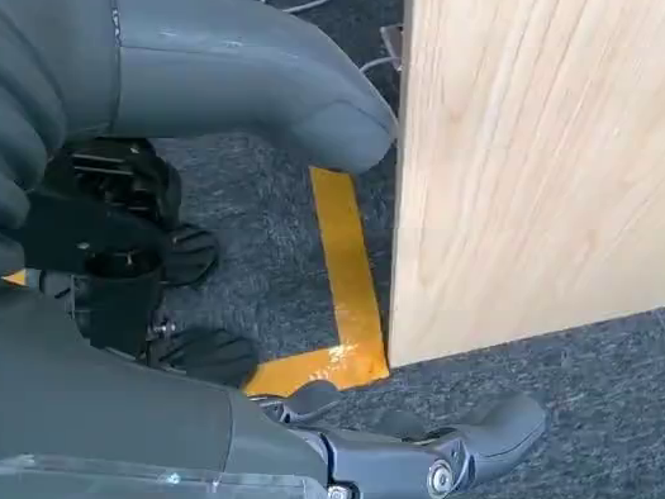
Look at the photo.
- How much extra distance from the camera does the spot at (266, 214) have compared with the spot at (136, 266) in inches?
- 19.5in.
